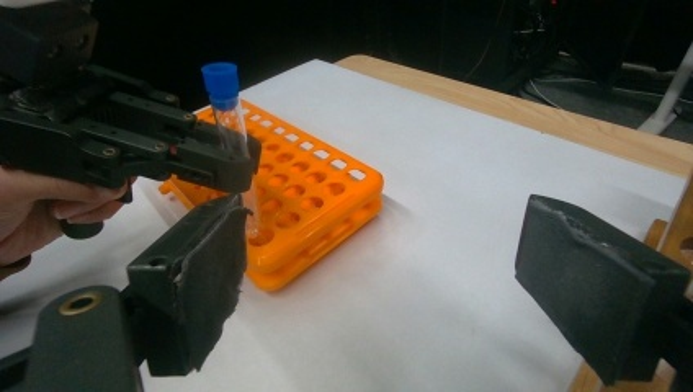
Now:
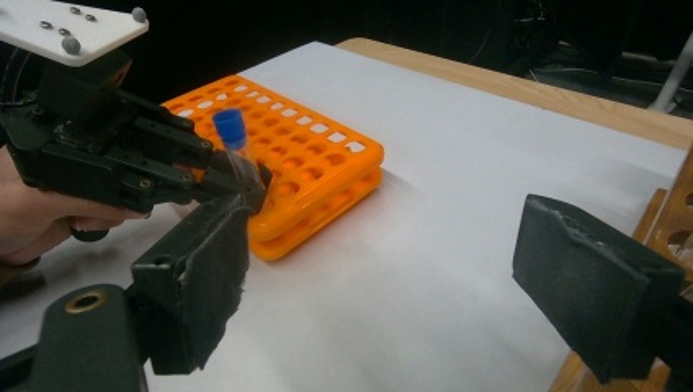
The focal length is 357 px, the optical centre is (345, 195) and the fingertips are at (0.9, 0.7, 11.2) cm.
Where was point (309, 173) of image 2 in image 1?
[310, 202]
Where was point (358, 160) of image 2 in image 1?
[359, 189]
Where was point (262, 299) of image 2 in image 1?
[262, 328]
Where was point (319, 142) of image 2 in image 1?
[320, 170]
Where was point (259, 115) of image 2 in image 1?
[261, 139]
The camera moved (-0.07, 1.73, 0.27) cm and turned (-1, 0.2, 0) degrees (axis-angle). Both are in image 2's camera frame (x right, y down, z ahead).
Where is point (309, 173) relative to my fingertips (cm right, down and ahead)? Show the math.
Match in image 1: (310, 202)
Lens distortion: small
Without the rotation = (310, 202) rotated by (1, -0.2, 0) degrees = (309, 196)
Parallax in y = 196 - 173 = 23 px
Pixels from centre = 196 - 195 = 1 px
Depth = (focal length · move down - pixels from centre · move ahead) / parallax = (357 · 1.73 - 1 · 0.27) / 23 = (617.61 - 0.27) / 23 = 617.34 / 23 = 26.8 cm
Right of the camera = (x - centre x) · depth / focal length = (309 - 345) · 26.8 / 357 = -2.7 cm
Down from the camera = (y - centre y) · depth / focal length = (173 - 195) · 26.8 / 357 = -1.7 cm
Offset = (right, down, depth) - fingertips = (-2.7, -1.7, 26.8) - (0.9, 0.7, 11.2) = (-3.6, -2.4, 15.6) cm
Would the fingertips close on that exact spot? no
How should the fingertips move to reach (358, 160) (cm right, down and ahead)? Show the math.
Match in image 1: (359, 189)
Lens distortion: small
Without the rotation = (359, 189) rotated by (1, -0.2, 0) degrees = (358, 183)
Parallax in y = 183 - 160 = 23 px
Pixels from centre = 183 - 195 = -12 px
Depth = (focal length · move down - pixels from centre · move ahead) / parallax = (357 · 1.73 - (-12) · 0.27) / 23 = (617.61 - (-3.24)) / 23 = 620.85 / 23 = 27.0 cm
Right of the camera = (x - centre x) · depth / focal length = (358 - 345) · 27.0 / 357 = 1.0 cm
Down from the camera = (y - centre y) · depth / focal length = (160 - 195) · 27.0 / 357 = -2.6 cm
Offset = (right, down, depth) - fingertips = (1.0, -2.6, 27.0) - (0.9, 0.7, 11.2) = (0.1, -3.3, 15.8) cm
Would the fingertips close on that exact spot? no
